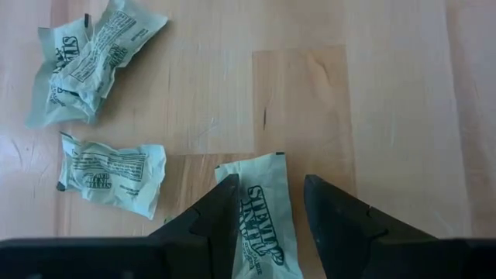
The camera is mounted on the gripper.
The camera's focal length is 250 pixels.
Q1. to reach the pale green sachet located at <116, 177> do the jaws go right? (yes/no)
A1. no

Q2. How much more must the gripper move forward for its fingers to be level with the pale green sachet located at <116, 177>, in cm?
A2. 0.6

